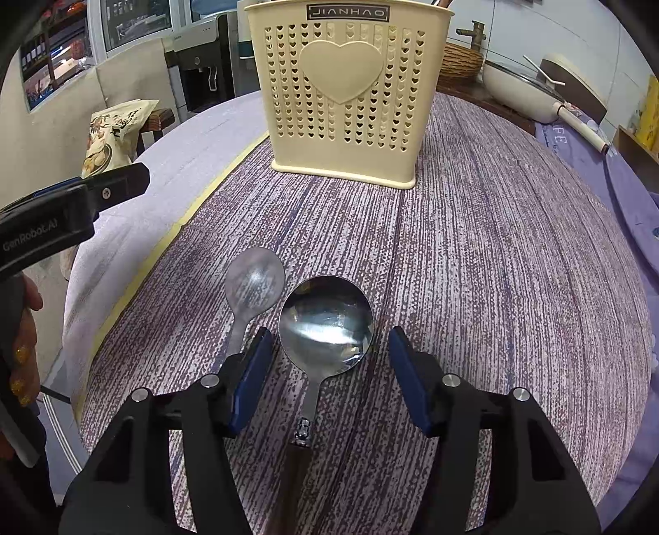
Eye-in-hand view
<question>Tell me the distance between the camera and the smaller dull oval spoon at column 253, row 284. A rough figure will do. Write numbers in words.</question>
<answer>fifteen centimetres</answer>
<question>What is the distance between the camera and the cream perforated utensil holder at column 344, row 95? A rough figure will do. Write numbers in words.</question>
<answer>fifteen centimetres</answer>
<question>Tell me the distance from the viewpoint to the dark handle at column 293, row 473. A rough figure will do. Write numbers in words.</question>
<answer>nine centimetres</answer>
